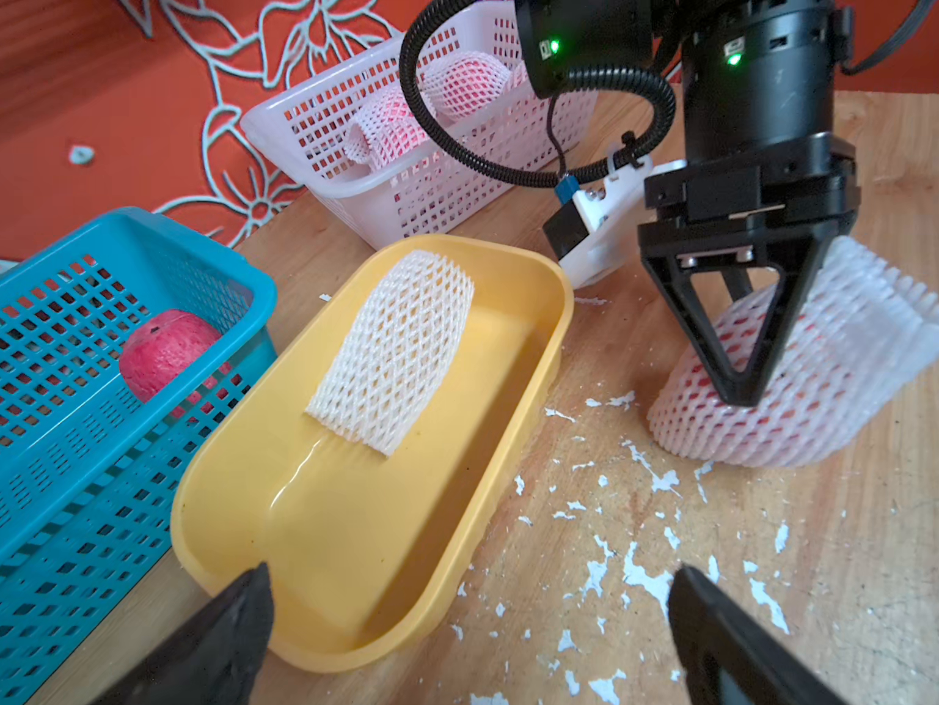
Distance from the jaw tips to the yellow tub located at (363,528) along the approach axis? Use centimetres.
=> Still 11.8 cm.
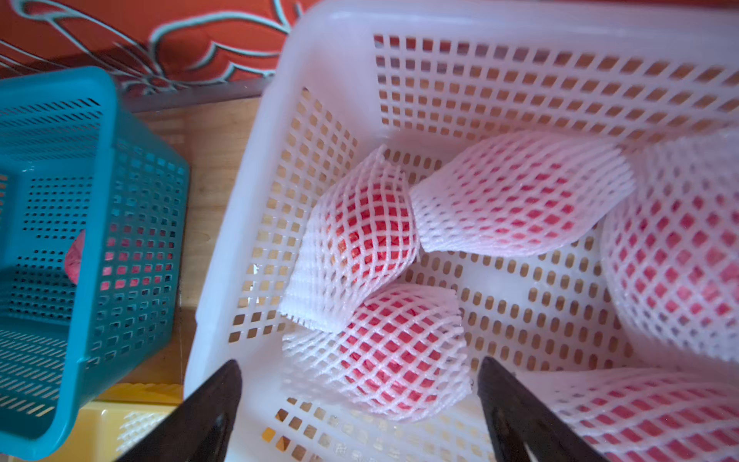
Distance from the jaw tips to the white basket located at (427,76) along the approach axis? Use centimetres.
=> Still 14.4 cm.
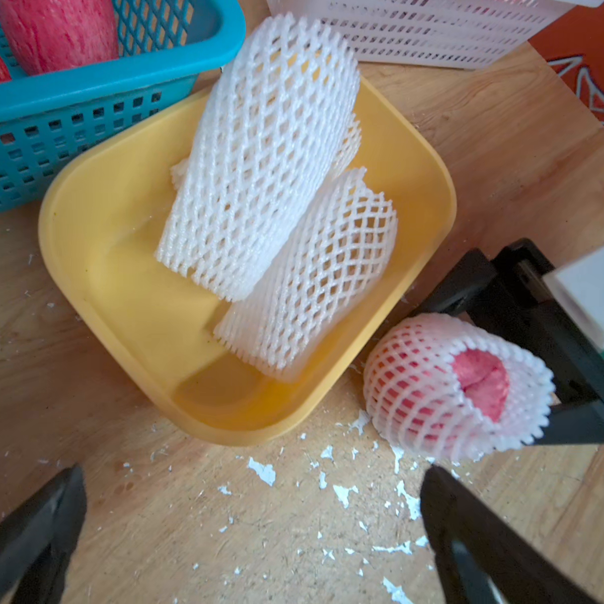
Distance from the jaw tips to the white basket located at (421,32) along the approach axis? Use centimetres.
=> Still 33.5 cm.
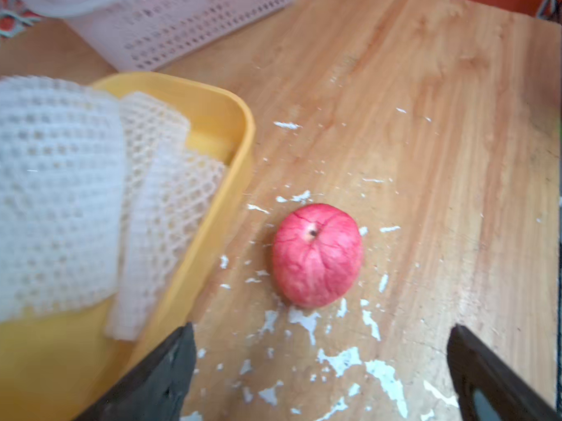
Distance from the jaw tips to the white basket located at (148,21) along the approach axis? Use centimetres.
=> Still 27.2 cm.
